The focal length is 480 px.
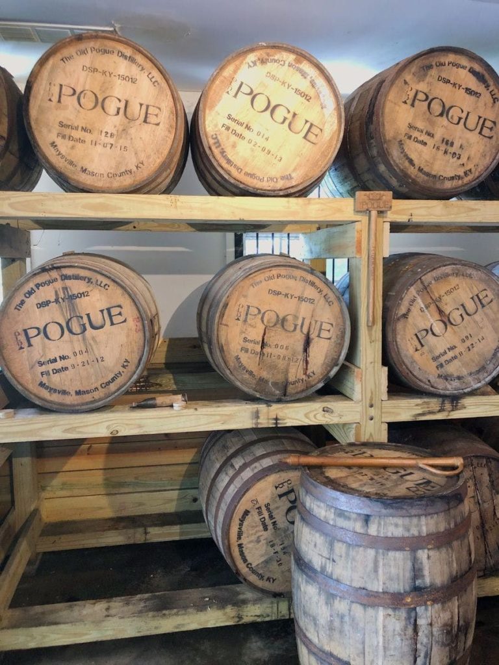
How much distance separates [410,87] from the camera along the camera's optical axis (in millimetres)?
2016

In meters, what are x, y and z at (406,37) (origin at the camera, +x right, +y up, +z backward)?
(0.90, 1.70, -2.78)

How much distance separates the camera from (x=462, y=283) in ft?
7.00

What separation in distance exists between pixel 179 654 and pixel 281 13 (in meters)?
3.16

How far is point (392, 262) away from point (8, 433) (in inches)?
75.9

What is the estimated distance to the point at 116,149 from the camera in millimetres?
1872

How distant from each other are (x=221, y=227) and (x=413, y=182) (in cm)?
114

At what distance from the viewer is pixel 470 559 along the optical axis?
1629mm

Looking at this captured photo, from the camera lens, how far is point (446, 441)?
7.89ft

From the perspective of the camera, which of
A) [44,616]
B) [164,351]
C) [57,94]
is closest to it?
[57,94]

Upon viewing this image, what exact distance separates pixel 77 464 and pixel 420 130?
8.91 feet

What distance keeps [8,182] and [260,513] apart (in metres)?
1.78

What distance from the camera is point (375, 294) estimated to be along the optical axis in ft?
6.85

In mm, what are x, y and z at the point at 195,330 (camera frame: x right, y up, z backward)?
(-407, 17, -3625)

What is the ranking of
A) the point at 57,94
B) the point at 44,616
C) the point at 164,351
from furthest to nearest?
the point at 164,351, the point at 44,616, the point at 57,94

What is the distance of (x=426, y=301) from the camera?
2.11 m

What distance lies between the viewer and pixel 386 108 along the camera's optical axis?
6.57 ft

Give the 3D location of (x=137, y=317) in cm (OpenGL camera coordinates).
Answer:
(-45, 6, -194)

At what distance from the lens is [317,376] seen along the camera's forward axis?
2090mm

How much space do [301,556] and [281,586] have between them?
0.63 meters

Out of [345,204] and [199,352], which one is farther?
[199,352]

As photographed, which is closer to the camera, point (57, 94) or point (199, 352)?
point (57, 94)
